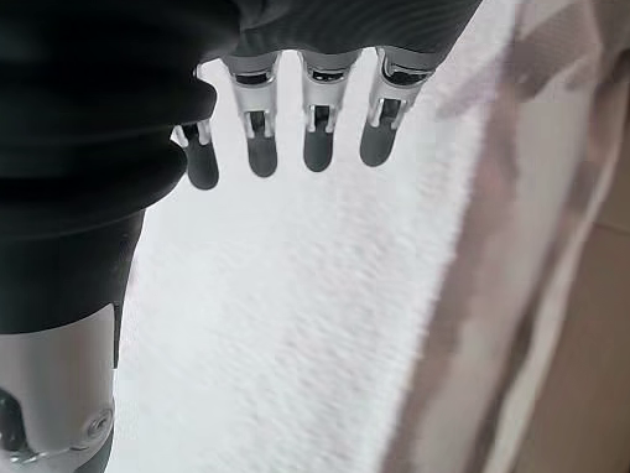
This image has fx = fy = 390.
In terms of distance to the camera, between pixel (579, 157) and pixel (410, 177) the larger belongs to pixel (579, 157).
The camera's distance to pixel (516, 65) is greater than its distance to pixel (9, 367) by 24.2 cm.
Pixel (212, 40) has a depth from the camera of 6.3 cm.
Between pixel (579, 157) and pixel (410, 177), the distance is 19.2 cm.
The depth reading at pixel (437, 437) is 33.1 cm.
